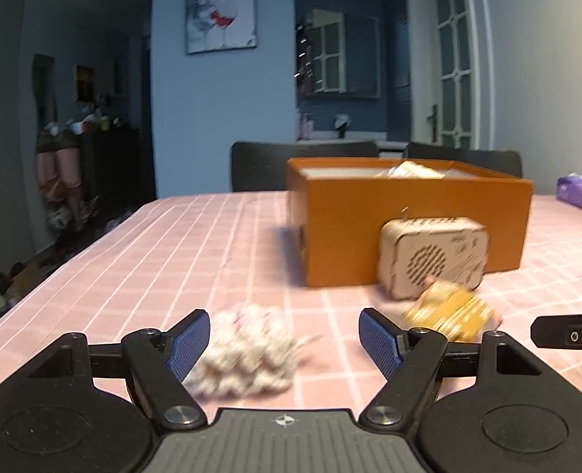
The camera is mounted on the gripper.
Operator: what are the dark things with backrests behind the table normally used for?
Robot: they're chairs, so they're for sitting on.
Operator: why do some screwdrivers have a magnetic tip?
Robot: it holds steel screws on the tip so they don't fall off while you're driving them in.
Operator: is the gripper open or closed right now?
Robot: it's open, with a wide gap between the two fingers.
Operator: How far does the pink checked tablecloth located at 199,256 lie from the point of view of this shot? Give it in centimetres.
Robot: About 45.0 cm.
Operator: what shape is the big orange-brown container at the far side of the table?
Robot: it's a rectangular box with an open top.
